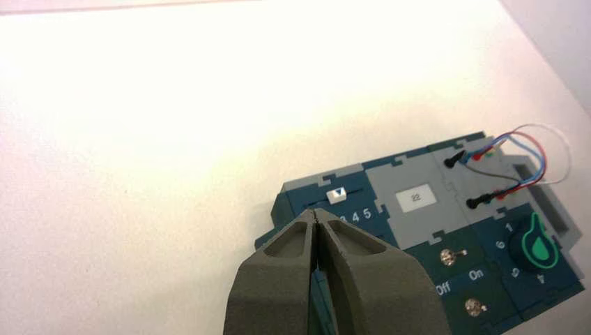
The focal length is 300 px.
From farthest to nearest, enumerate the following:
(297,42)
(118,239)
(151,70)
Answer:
(297,42) > (151,70) > (118,239)

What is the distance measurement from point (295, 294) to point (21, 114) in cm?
51.4

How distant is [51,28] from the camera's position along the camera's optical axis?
0.473m

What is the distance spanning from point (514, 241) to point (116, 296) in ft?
1.509

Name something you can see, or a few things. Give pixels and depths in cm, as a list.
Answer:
- knob [538,246]: 32.9 cm

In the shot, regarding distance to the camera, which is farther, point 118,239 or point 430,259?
point 118,239

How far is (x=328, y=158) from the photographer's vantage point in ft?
1.510

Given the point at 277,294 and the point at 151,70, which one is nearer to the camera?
the point at 277,294

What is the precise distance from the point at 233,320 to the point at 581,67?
842mm

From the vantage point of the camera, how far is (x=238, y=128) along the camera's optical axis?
0.456m

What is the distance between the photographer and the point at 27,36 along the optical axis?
0.460m

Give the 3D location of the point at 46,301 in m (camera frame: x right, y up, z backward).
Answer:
(-0.273, -0.146, -0.329)

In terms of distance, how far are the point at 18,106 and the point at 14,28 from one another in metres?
0.146

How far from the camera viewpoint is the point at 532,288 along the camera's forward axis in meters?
0.329

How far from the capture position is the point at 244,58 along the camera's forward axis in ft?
1.682

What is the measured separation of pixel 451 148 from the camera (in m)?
0.392

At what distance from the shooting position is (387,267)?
78 mm

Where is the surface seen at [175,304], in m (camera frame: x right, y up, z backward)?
(-0.138, -0.158, -0.350)
